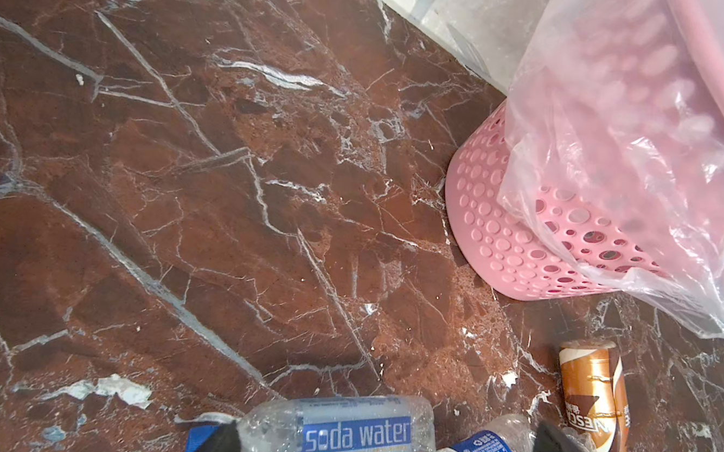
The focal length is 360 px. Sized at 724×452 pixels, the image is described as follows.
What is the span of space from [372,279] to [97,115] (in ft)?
0.806

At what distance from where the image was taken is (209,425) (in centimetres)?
25.1

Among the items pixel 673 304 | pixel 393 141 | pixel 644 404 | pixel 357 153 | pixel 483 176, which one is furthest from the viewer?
pixel 644 404

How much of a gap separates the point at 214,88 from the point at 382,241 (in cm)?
19.7

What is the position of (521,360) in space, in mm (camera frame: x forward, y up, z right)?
(384, -137, 175)

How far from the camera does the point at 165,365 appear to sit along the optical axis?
253 mm

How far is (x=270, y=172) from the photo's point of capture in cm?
33.1

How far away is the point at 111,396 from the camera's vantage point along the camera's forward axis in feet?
0.774

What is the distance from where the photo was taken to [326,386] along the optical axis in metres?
0.291

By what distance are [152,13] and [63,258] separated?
209 mm

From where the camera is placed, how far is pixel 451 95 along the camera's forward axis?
474 millimetres

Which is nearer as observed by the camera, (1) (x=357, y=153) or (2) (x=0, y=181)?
(2) (x=0, y=181)

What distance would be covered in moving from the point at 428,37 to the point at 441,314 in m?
0.345

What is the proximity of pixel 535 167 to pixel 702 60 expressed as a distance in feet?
0.339

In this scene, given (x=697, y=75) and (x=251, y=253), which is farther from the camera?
(x=251, y=253)

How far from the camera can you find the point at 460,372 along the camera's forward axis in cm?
34.7

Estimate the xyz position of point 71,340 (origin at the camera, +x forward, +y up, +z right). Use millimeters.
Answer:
(237, -67, -179)

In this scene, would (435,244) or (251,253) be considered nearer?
(251,253)

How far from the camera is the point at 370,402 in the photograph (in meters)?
0.248

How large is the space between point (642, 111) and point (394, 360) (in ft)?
0.815

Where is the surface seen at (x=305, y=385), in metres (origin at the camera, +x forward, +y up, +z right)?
(0.285, -0.116, -0.043)

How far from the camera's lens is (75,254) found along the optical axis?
253mm

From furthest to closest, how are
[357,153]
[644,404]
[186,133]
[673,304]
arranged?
[644,404] > [357,153] > [186,133] > [673,304]
